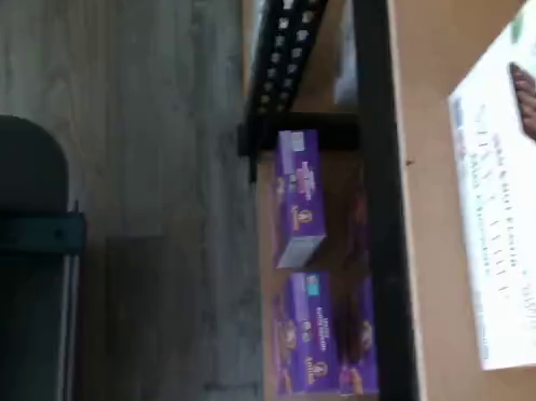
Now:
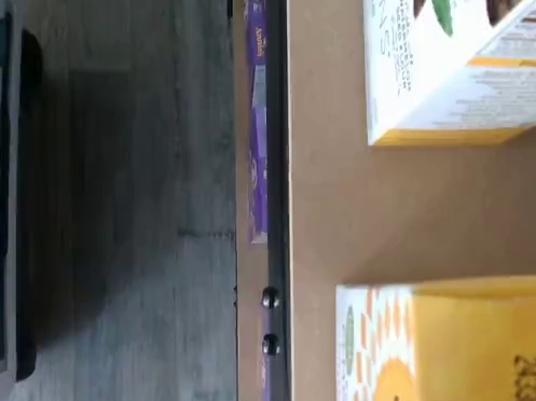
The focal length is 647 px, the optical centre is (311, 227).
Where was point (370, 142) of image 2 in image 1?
[484, 368]
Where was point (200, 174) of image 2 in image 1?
[225, 329]
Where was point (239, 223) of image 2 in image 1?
[267, 378]
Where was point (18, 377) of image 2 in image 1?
out of view
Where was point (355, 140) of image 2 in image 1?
[472, 366]
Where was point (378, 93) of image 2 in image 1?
[496, 335]
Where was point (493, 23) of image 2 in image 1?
out of view
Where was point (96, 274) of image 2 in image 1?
out of view
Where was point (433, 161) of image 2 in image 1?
[533, 380]
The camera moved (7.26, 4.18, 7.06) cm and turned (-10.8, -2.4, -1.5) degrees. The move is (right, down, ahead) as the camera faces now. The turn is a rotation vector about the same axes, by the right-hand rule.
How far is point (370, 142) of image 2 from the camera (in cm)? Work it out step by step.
Match in image 1: (484, 368)
Lens distortion: small
Corrected for the turn = (484, 368) rotated by (10.8, 2.4, 1.5) degrees = (507, 250)
Disparity in x = 507 - 370 = 137 px
Pixels from centre = 507 - 311 = 196 px
Depth = (focal length × move right - pixels from centre × move ahead) / disparity = (647 × 7.26 - 196 × 7.06) / 137 = (4697.22 - 1383.76) / 137 = 3313.46 / 137 = 24.2 cm
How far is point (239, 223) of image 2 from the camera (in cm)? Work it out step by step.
Match in image 1: (267, 378)
Lens distortion: small
Corrected for the turn = (267, 378) rotated by (10.8, 2.4, 1.5) degrees = (293, 252)
Disparity in x = 293 - 239 = 54 px
Pixels from centre = 293 - 311 = -18 px
Depth = (focal length × move right - pixels from centre × move ahead) / disparity = (647 × 7.26 - (-18) × 7.06) / 54 = (4697.22 - (-127.08)) / 54 = 4824.3 / 54 = 89.3 cm
